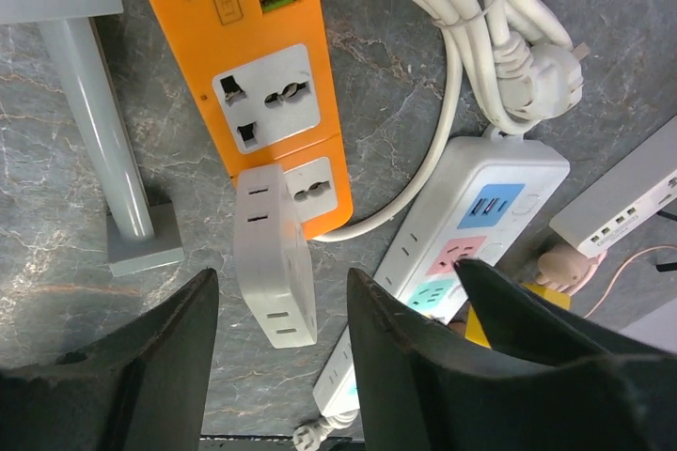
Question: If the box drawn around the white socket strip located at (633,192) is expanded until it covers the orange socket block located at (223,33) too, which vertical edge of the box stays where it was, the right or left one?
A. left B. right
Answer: B

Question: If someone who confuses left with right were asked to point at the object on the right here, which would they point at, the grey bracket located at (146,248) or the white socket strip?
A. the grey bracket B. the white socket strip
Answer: A

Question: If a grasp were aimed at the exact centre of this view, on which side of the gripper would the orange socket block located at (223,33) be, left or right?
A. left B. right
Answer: A

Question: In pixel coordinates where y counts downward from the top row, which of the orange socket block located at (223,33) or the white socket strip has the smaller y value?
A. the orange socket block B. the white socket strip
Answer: A

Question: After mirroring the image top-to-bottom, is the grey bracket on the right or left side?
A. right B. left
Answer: B

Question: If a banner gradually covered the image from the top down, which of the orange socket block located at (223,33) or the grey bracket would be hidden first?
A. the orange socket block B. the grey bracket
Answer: A

